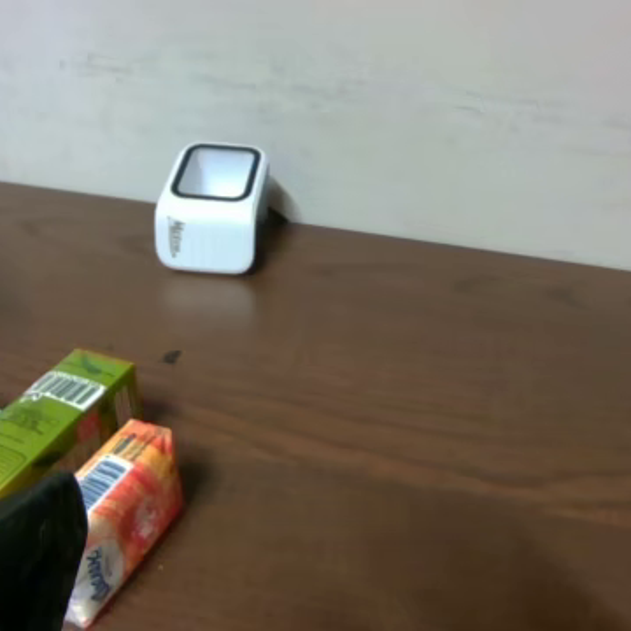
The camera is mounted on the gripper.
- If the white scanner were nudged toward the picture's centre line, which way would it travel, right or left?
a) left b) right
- b)
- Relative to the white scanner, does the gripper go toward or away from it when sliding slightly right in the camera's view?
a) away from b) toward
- a)
